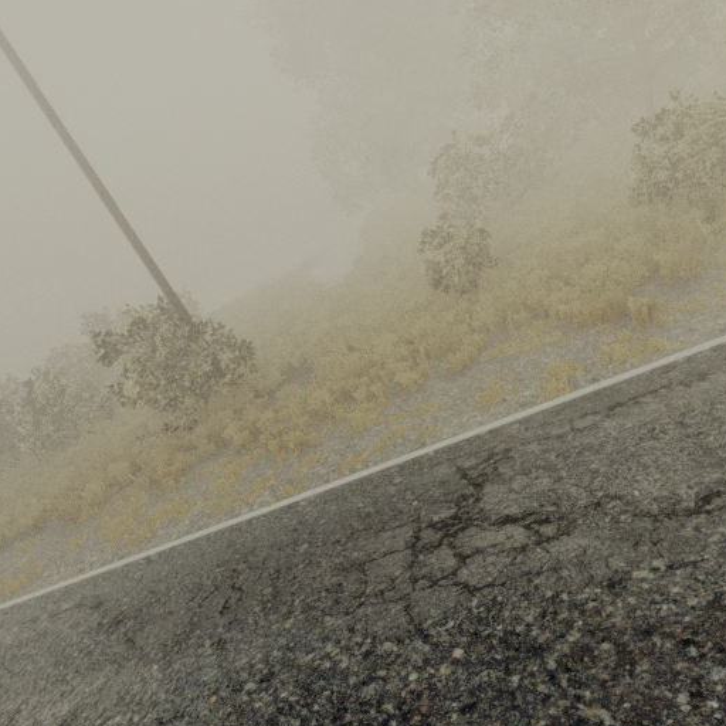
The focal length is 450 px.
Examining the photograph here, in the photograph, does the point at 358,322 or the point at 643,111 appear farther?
the point at 643,111

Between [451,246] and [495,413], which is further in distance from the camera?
[451,246]

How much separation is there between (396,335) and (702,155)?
7.73 m

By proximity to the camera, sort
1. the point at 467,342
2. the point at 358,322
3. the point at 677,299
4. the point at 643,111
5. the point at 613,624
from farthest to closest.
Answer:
the point at 643,111 → the point at 358,322 → the point at 467,342 → the point at 677,299 → the point at 613,624

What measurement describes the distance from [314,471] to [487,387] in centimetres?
338

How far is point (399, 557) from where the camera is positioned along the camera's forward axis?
5.18 metres

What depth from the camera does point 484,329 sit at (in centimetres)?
1001

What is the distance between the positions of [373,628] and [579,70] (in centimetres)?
2146

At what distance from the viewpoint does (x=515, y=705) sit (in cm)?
340

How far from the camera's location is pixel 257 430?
1072 cm

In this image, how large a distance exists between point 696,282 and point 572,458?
468cm

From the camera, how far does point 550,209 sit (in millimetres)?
13901

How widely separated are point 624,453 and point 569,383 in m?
1.99

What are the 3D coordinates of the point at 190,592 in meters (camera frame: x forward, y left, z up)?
(6.48, 2.39, -3.19)

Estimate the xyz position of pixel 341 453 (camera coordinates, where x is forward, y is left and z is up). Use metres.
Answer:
(8.20, 0.39, -1.62)

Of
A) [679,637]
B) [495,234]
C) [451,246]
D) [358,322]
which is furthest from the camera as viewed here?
[495,234]

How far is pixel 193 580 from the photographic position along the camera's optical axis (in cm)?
668

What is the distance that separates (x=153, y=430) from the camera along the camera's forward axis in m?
14.1

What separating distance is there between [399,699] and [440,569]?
48.9 inches

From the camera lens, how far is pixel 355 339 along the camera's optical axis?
40.0 ft

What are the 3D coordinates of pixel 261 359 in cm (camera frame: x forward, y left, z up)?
(1485, 326, 12)

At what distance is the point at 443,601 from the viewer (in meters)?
4.42
